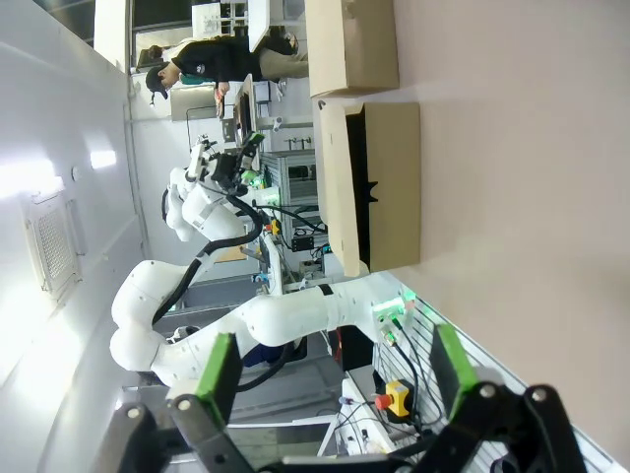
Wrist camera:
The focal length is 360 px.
So how far away from us is pixel (51, 197) in this picture in m? Reply in plain English.
Around 2.18 meters.
how far between pixel (296, 374) and pixel (422, 435)
Answer in m. Reply in plain English.
About 3.71 meters.
Need the closer of pixel (422, 435) and pixel (528, 96) to the camera. Reply in plain English.
Pixel (528, 96) sits closer.
Which is the more faraway one, pixel (296, 374) or pixel (271, 253)? Reply in plain English.
Pixel (296, 374) is the farther one.
What's the distance from my viewpoint to pixel (401, 52) in m? Reply in plain English.
It's 0.47 meters away.
What is the distance between pixel (271, 253) and pixel (33, 141), measured point to point in m? Reply in plain English.
Close to 1.99 meters.
What depth does the camera see pixel (33, 141) at in m? Reply in plain English.
The camera is 1.86 meters from pixel (33, 141).
